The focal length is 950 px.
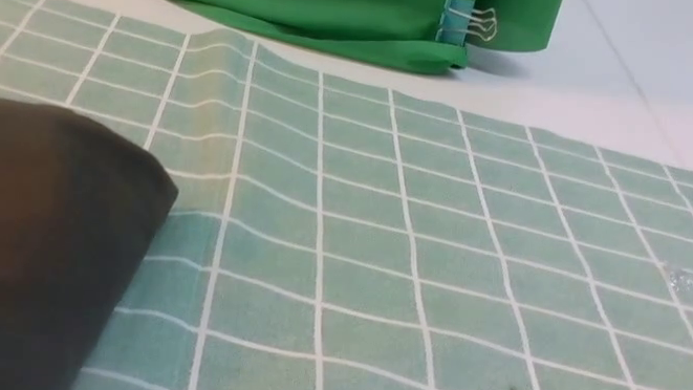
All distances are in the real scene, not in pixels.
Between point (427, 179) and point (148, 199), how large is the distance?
201 millimetres

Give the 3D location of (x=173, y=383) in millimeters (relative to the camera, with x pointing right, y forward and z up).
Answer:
(-63, 343, -69)

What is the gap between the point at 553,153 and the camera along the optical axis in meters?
0.637

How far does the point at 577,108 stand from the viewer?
722mm

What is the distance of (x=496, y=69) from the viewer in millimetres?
743

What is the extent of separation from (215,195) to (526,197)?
0.200 meters

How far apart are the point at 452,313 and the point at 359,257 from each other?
5.1 cm

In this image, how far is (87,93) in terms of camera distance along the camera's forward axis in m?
0.511

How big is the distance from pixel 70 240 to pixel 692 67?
0.718 metres

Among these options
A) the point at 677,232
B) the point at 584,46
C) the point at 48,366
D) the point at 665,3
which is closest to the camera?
the point at 48,366

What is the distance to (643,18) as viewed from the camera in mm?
1010

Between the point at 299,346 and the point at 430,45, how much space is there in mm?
345

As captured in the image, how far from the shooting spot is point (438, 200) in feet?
1.743

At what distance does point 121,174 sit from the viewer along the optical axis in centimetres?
38.8

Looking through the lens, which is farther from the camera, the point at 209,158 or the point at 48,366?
the point at 209,158

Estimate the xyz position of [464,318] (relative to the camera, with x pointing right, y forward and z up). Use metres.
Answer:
(0.054, 0.440, -0.056)

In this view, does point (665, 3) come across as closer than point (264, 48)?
No

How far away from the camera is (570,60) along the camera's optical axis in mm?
820

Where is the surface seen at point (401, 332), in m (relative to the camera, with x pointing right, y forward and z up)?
(0.024, 0.415, -0.060)

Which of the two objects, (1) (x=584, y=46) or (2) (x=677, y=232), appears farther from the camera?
(1) (x=584, y=46)

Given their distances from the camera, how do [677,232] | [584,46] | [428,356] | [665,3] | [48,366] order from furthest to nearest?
[665,3]
[584,46]
[677,232]
[428,356]
[48,366]

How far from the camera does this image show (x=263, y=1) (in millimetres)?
672

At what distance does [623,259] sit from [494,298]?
0.113 m
